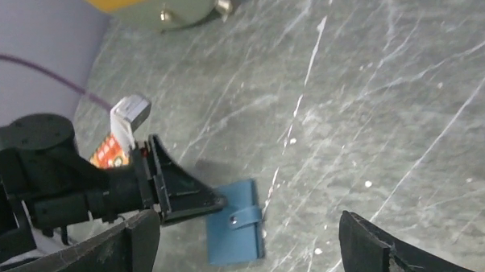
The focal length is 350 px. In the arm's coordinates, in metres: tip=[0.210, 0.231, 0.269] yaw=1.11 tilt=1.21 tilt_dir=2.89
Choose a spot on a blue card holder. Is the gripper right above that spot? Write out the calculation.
Blue card holder: pixel (233, 224)
Where the gripper would land: (379, 254)
Gap right in the image ≈ -0.174 m
Gap up in the image ≈ 0.042 m
Image right, in the arm's axes = (cos(yaw), sin(yaw)) = (cos(1.11), sin(1.11)) = (0.445, 0.896)
Image up, in the arm's axes = (-sin(yaw), cos(yaw)) = (-0.896, 0.445)
Move = gap right × image right + gap up × image up = -0.174 × (0.445, 0.896) + 0.042 × (-0.896, 0.445) = (-0.115, -0.137) m
Goal = tip + move = (0.210, 0.231) + (-0.115, -0.137) = (0.095, 0.094) m
Length of the move = √((-0.115)² + (-0.137)²) = 0.179 m
Lined up (within 0.02 m)? 0.179 ≥ 0.02, so no
